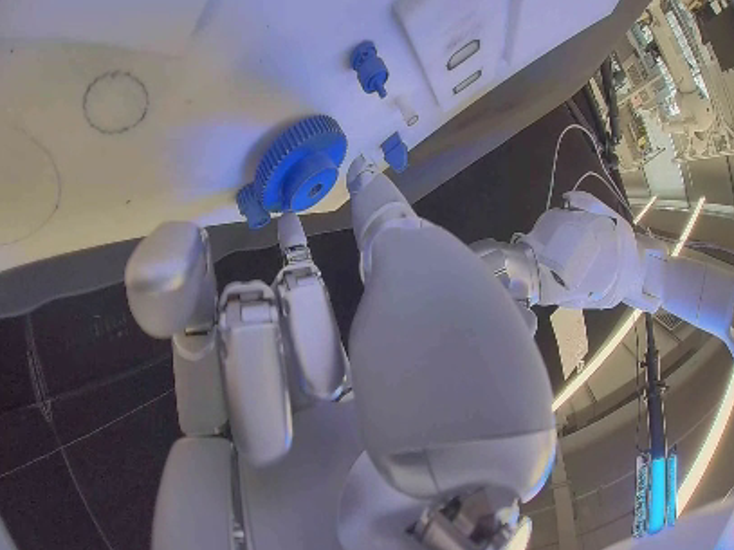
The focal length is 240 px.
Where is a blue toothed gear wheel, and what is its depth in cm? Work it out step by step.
Position in the image: (307, 165)
Endpoints: (262, 206), (340, 128)
Size in pixels = sqrt((340 - 262)**2 + (206 - 128)**2) = 110 px
True size ~ 6.0 cm
Distance from the camera = focal length * true size / size in pixels = 240 * 6.0 / 110 = 13.1 cm
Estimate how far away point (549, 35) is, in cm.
13.3
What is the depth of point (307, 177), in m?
0.133
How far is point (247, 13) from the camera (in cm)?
5.8
